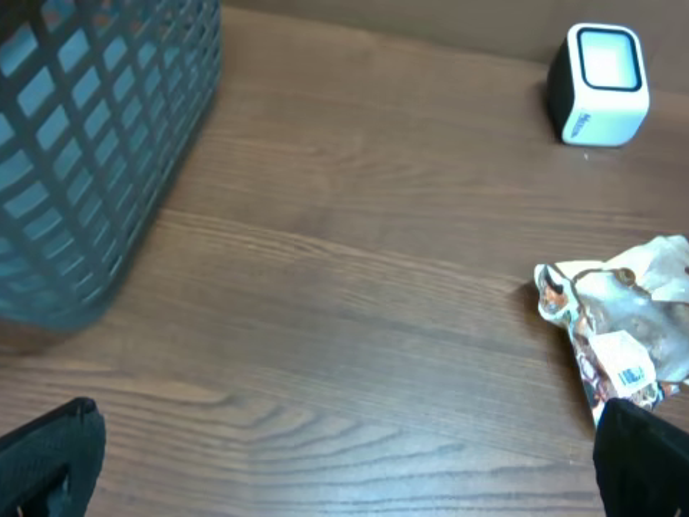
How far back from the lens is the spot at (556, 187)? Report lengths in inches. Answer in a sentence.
Along the camera's viewing axis, the spot at (556, 187) is 20.4 inches out.
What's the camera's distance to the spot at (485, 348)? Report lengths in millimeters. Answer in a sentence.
Along the camera's viewing axis, the spot at (485, 348) is 402 millimeters out.
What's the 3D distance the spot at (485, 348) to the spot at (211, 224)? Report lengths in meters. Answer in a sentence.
The segment joining the spot at (485, 348) and the spot at (211, 224) has a length of 0.276 meters.
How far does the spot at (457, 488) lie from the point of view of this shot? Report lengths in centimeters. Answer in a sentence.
The spot at (457, 488) has a depth from the camera of 33.7 centimeters.
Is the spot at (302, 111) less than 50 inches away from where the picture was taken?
Yes.
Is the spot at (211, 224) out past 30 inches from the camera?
No.
